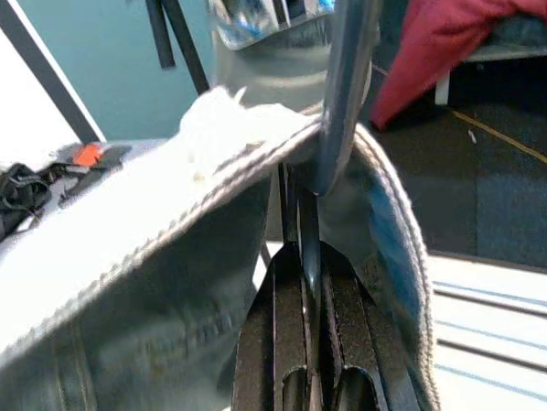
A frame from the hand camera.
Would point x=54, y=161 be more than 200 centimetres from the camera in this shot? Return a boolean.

False

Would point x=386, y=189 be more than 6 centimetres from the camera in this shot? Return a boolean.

True

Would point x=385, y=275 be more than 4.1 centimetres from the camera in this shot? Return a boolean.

True

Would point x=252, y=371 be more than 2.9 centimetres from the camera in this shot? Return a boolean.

True

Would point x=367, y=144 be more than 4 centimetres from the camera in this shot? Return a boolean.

True

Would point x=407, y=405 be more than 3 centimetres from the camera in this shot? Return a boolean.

True

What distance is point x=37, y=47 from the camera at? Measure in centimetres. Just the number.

114.4

